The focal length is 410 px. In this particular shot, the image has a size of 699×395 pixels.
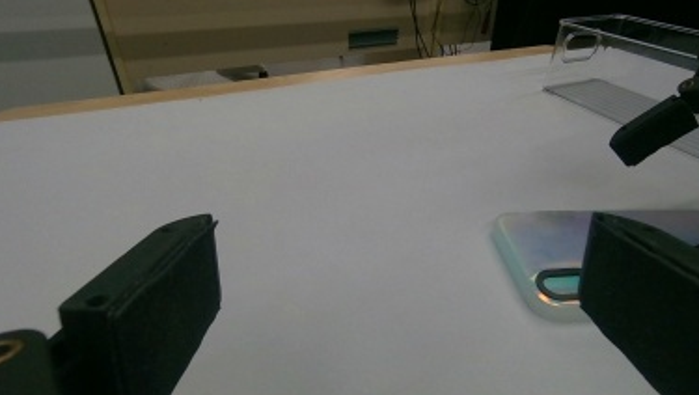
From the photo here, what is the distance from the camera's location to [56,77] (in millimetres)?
1212

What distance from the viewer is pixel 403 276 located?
0.21 metres

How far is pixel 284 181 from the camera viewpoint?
0.29m

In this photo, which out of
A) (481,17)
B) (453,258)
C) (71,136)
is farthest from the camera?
(481,17)

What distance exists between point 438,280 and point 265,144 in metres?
0.19

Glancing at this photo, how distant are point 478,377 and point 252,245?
0.14 meters

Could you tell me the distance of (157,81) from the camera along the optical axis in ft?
4.49

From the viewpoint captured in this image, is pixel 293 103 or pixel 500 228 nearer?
pixel 500 228

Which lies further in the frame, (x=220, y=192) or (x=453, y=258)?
(x=220, y=192)

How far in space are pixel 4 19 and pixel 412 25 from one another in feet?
4.25

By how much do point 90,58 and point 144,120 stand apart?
1.09 m

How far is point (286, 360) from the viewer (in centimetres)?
17.3

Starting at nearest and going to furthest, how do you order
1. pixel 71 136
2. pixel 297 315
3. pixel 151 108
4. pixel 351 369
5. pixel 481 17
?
pixel 351 369
pixel 297 315
pixel 71 136
pixel 151 108
pixel 481 17

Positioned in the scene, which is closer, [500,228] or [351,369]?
[351,369]

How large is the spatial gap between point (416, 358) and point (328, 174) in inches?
6.27

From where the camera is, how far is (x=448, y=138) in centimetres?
35.0

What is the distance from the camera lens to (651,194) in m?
0.28

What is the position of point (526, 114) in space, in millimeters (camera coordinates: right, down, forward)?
(175, -82, 398)

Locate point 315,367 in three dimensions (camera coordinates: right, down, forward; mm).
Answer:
(-14, 72, 169)

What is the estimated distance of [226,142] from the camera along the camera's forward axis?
33.9 cm

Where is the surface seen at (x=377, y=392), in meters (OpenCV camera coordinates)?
(0.011, 0.079, 0.161)

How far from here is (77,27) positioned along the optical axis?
117.2 cm

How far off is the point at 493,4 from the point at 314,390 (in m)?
1.86
